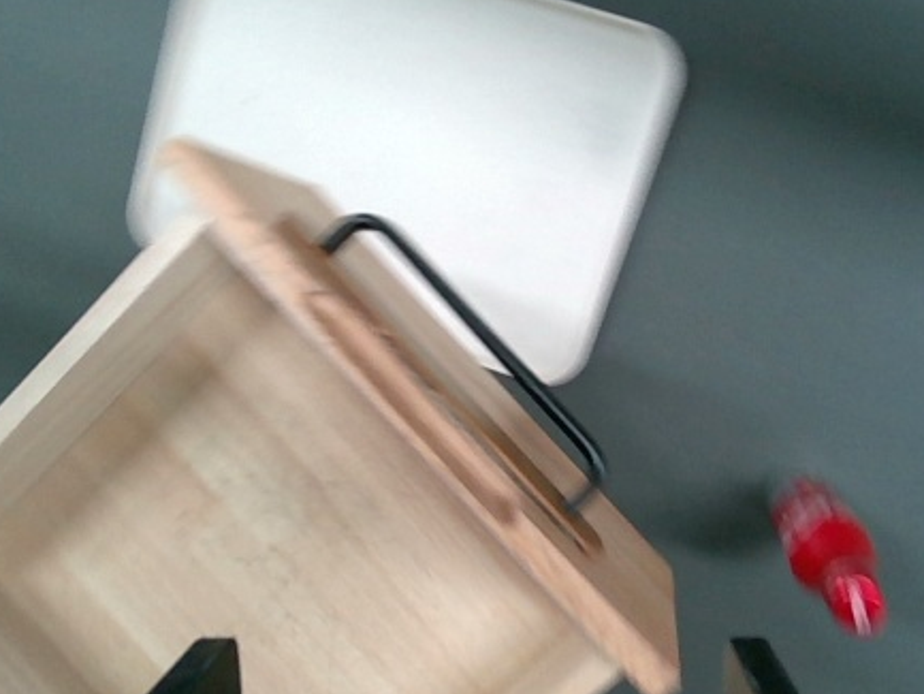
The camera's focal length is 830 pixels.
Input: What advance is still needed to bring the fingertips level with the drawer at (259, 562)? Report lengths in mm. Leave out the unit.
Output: 215
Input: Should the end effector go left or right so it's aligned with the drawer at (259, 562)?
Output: left
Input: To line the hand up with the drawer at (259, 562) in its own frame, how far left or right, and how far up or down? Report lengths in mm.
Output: 114 to the left and 63 down
